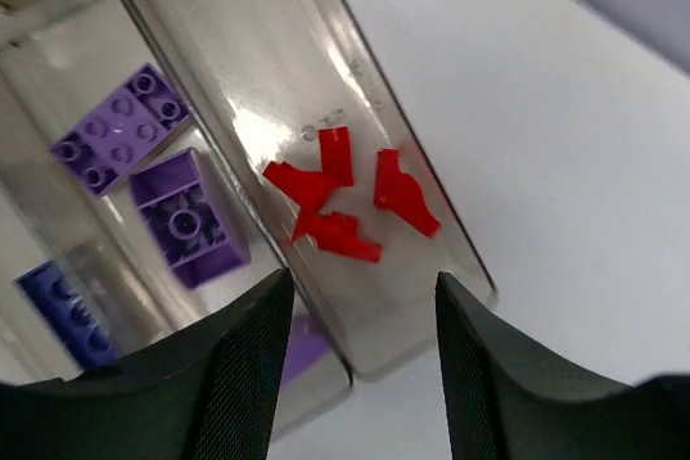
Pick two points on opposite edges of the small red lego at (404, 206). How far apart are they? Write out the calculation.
Physical size: about 4.3 cm
Endpoints: (378, 165), (423, 234)
Size in the image = sqrt((423 - 378)^2 + (234 - 165)^2) = 82 px
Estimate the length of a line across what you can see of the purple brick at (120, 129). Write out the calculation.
Physical size: about 3.1 cm
Endpoints: (99, 105), (144, 157)
Size in the image = sqrt((144 - 99)^2 + (157 - 105)^2) = 69 px
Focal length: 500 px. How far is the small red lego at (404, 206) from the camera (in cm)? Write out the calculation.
Depth = focal length * physical size / size in the image = 500 * 4.3 / 82 = 26.2 cm
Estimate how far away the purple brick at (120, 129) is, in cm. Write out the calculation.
Depth = focal length * physical size / size in the image = 500 * 3.1 / 69 = 22.5 cm
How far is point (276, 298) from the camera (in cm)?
12.8
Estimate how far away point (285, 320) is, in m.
0.140
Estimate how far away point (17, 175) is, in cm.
24.3
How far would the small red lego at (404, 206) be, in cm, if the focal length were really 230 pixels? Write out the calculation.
Depth = focal length * physical size / size in the image = 230 * 4.3 / 82 = 12.1 cm
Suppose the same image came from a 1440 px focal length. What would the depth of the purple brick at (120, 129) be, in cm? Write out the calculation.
Depth = focal length * physical size / size in the image = 1440 * 3.1 / 69 = 64.7 cm
